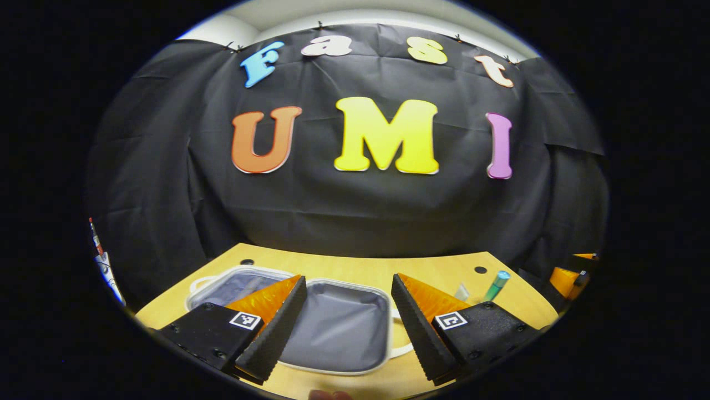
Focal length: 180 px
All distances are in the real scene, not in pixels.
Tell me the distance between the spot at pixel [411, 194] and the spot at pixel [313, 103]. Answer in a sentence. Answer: They're about 48.5 centimetres apart.
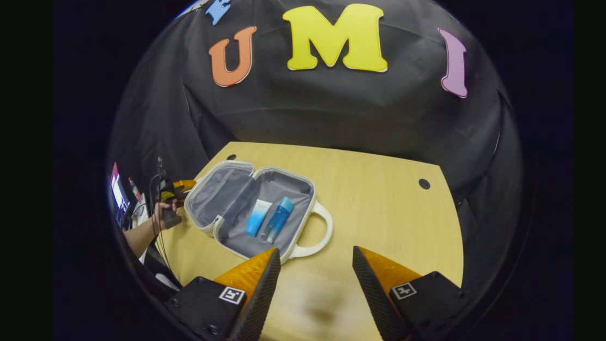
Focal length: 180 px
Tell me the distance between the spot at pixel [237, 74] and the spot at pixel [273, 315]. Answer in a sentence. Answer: They're about 90.4 centimetres apart.
